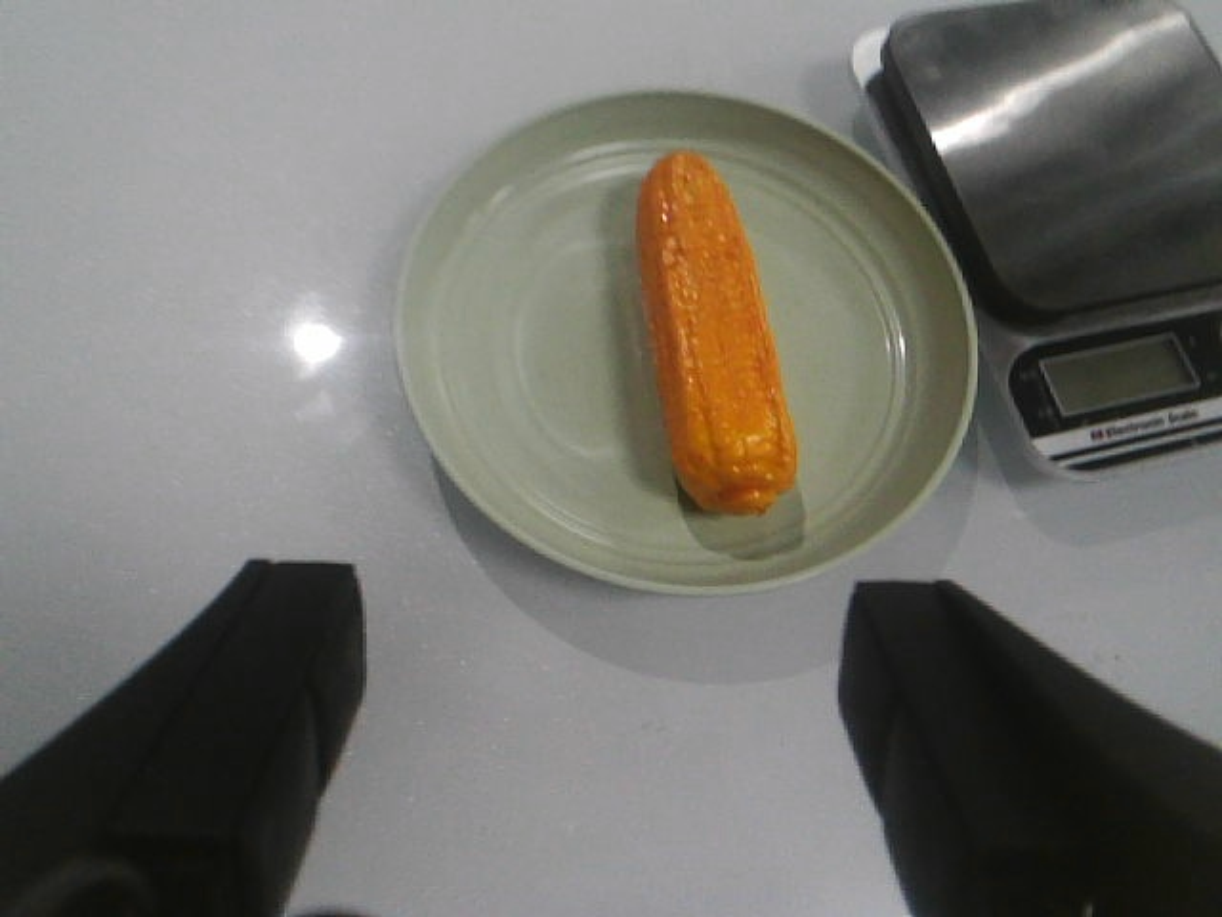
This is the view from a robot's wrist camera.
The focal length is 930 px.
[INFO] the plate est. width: 19.5 centimeters
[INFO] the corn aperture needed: 3.7 centimeters
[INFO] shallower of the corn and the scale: the corn
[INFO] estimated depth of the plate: 33.5 centimeters
